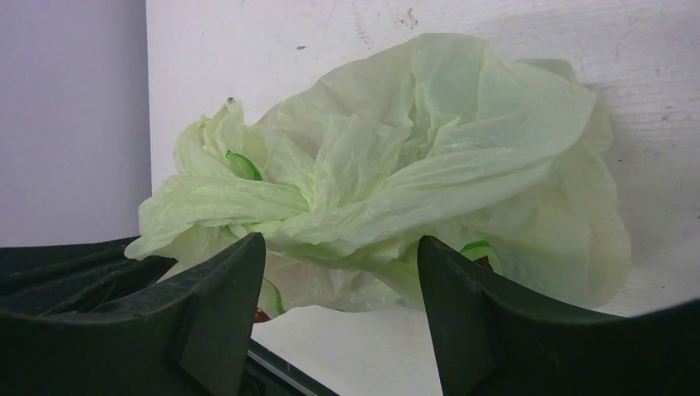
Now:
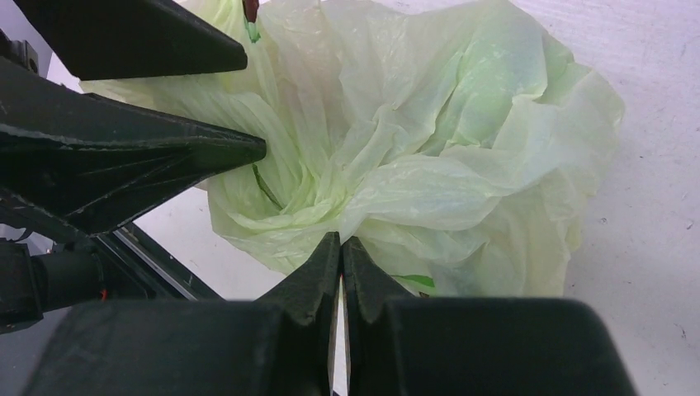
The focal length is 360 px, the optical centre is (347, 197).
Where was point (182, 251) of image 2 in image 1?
[273, 343]
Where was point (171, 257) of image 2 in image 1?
[267, 351]
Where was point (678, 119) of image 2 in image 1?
[640, 114]
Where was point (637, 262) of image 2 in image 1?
[662, 264]
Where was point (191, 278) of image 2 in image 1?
[286, 366]
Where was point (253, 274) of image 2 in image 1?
[331, 352]
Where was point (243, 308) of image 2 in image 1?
on the gripper
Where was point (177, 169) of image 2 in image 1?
moved
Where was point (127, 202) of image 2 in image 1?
moved
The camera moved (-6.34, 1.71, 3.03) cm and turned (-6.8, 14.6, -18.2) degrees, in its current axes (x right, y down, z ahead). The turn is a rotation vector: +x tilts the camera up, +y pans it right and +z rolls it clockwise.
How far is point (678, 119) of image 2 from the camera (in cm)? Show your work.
Same point in image 1: (640, 114)
Lens distortion: small
Without the rotation = (640, 114) rotated by (6.8, -14.6, 18.2) degrees = (531, 155)
Shift in x = 531 - 678 = -147 px
Pixels from centre = 531 - 347 = 184 px
Depth = (focal length * move right - pixels from centre * move ahead) / shift = (360 * (-6.34) - 184 * 3.03) / (-147) = (-2282.4 - 557.52) / (-147) = -2839.92 / (-147) = 19.3 cm
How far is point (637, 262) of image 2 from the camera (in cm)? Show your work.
Same point in image 1: (662, 264)
Lens distortion: small
Without the rotation = (662, 264) rotated by (6.8, -14.6, 18.2) degrees = (500, 280)
Shift in x = 500 - 637 = -137 px
Pixels from centre = 500 - 347 = 153 px
Depth = (focal length * move right - pixels from centre * move ahead) / shift = (360 * (-6.34) - 153 * 3.03) / (-137) = (-2282.4 - 463.59) / (-137) = -2745.99 / (-137) = 20.0 cm
